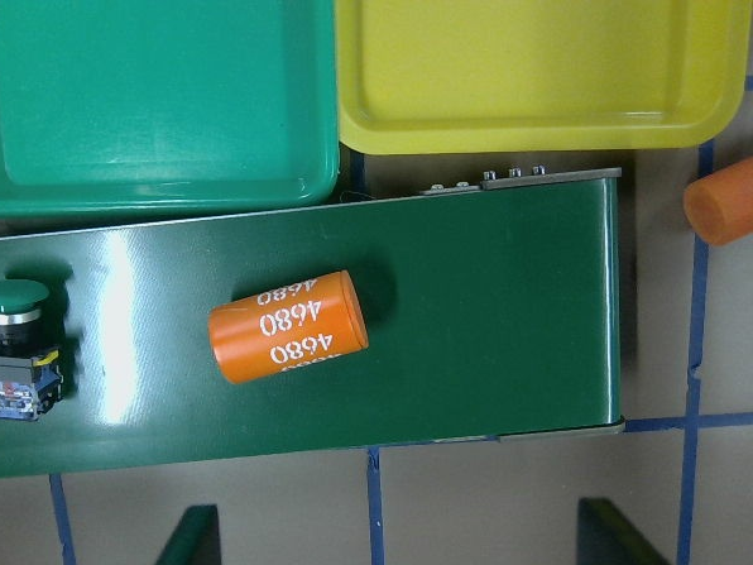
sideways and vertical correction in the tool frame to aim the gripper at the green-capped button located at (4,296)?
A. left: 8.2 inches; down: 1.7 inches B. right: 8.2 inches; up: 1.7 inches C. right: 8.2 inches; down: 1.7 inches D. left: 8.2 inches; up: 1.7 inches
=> D
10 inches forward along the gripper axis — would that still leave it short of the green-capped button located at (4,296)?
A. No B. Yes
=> A
